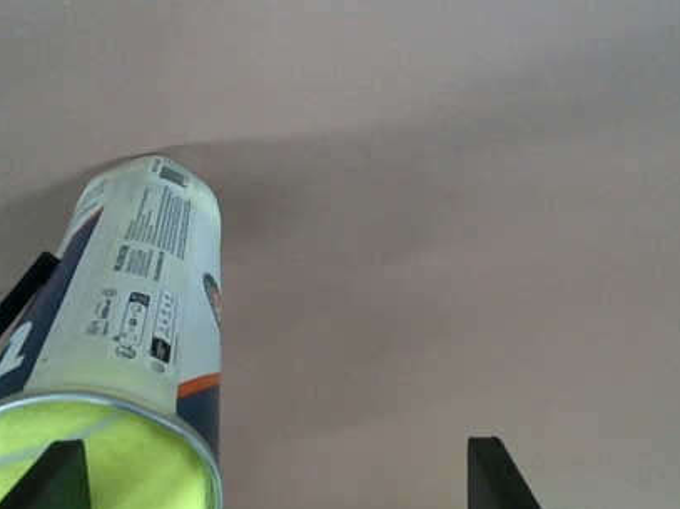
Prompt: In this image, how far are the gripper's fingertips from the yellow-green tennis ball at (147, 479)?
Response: 3.6 cm

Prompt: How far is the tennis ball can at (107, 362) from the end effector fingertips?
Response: 5.1 cm

